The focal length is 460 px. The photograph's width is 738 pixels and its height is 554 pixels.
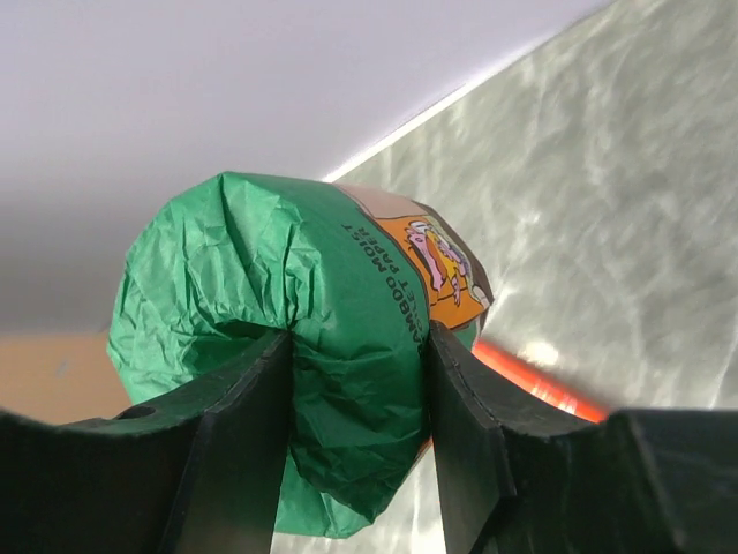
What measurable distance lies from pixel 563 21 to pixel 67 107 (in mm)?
404

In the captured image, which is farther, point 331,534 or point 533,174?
point 533,174

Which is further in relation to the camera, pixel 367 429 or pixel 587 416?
pixel 587 416

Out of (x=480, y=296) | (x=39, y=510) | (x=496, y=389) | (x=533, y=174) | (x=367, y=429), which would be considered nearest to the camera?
(x=39, y=510)

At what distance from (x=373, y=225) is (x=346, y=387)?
1.90 inches

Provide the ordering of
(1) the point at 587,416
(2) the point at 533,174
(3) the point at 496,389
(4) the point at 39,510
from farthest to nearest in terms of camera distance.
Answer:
(2) the point at 533,174
(1) the point at 587,416
(3) the point at 496,389
(4) the point at 39,510

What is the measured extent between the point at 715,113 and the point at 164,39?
38.8cm

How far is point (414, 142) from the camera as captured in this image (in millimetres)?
471

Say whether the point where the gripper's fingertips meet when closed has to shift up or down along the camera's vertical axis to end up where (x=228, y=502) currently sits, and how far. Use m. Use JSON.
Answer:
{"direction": "down", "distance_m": 0.022}

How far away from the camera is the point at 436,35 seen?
363 millimetres

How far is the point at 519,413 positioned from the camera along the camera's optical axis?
0.242 feet

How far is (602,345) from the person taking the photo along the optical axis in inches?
13.90

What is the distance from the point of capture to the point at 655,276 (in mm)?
334

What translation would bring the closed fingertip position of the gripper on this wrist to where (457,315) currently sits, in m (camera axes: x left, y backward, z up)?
(-0.032, -0.001, 0.005)

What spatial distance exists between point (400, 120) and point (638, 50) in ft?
0.705

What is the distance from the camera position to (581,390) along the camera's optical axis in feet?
1.176

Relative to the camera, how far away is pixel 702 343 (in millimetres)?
315

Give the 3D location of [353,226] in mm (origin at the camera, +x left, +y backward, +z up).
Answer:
(7, -129, 14)

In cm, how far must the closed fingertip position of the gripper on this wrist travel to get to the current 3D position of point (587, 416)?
26.9

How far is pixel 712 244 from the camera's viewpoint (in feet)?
1.034

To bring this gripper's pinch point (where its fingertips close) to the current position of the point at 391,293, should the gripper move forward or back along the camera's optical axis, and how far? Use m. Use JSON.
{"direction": "back", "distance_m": 0.025}

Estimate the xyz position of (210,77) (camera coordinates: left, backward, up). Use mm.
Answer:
(129, -347, 152)

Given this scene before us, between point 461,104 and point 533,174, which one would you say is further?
point 461,104

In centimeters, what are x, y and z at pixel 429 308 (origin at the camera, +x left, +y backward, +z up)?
(-1.5, -13.6, -1.0)

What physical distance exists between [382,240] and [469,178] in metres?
0.320

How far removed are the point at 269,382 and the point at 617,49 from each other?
392 millimetres

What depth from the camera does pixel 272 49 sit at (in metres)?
0.335
